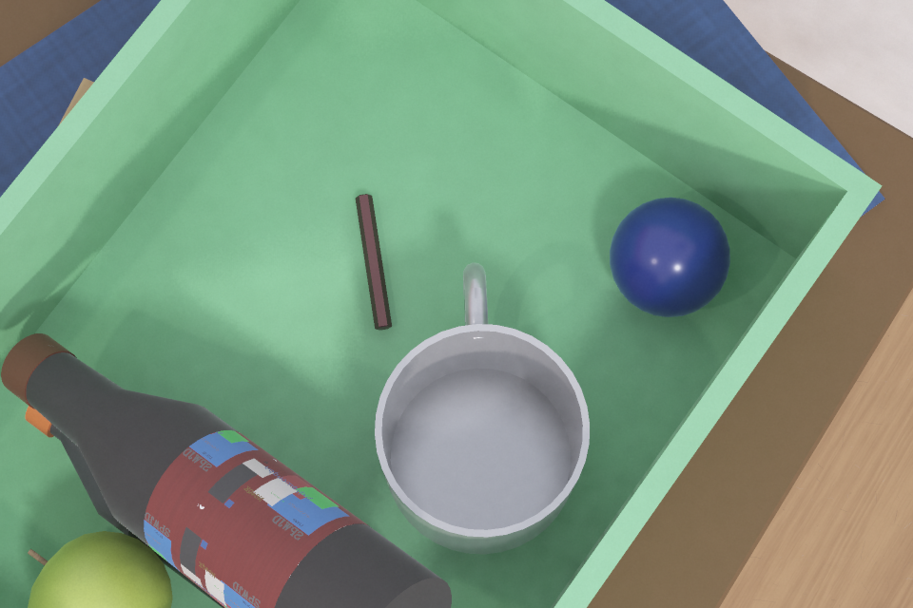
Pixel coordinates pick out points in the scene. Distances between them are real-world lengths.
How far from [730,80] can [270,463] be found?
12.80 inches

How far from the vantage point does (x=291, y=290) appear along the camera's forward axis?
84.3 centimetres

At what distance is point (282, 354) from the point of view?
83.6 cm

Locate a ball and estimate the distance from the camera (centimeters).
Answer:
[670, 256], 78.9 centimeters

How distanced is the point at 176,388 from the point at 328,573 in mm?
209

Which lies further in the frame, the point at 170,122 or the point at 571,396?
the point at 170,122

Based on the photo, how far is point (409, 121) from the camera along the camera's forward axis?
86.2 centimetres

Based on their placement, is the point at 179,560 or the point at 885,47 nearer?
the point at 179,560

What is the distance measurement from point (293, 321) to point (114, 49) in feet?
0.56

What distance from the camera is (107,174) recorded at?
0.79 m

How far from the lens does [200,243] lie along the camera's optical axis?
2.784 ft

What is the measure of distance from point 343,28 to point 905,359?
2.916 feet

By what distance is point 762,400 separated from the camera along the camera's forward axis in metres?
0.83

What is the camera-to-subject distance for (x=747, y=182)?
799 mm

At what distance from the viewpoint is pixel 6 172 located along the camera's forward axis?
33.87 inches

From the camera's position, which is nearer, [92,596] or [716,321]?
[92,596]

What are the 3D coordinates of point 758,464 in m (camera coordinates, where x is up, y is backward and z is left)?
(-0.077, -0.828, -0.145)

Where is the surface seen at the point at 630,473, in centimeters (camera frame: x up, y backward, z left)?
(-8.1, -82.2, -8.3)
